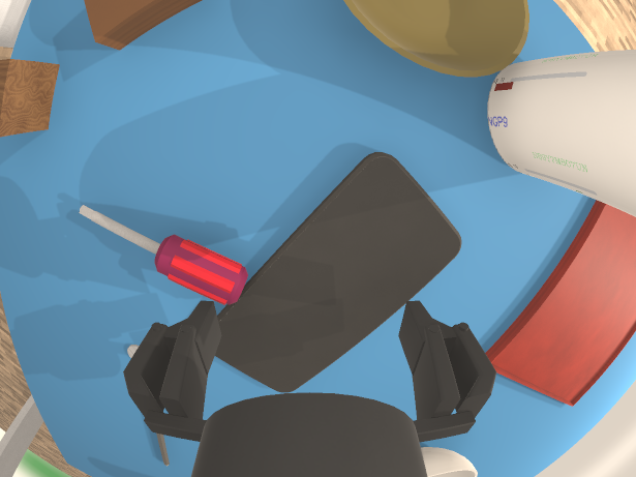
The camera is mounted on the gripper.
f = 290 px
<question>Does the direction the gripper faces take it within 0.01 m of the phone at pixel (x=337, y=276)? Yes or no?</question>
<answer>No.</answer>
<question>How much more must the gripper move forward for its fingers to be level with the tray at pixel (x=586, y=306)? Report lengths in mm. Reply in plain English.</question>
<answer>The approach-axis offset between the TCP and the tray at pixel (x=586, y=306) is 31 mm.</answer>
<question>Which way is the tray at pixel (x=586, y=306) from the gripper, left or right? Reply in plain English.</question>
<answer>Horizontally, the tray at pixel (x=586, y=306) is offset from the gripper to the right.</answer>
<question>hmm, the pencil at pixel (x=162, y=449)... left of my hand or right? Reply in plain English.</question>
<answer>The side of the gripper that the pencil at pixel (x=162, y=449) is on is the left.</answer>
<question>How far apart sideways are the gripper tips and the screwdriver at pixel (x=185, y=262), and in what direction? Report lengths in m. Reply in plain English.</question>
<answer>The lateral shift required before the jaws line up with the screwdriver at pixel (x=185, y=262) is 0.060 m to the left.</answer>
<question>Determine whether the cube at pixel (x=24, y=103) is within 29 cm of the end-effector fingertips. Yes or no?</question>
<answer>Yes.</answer>
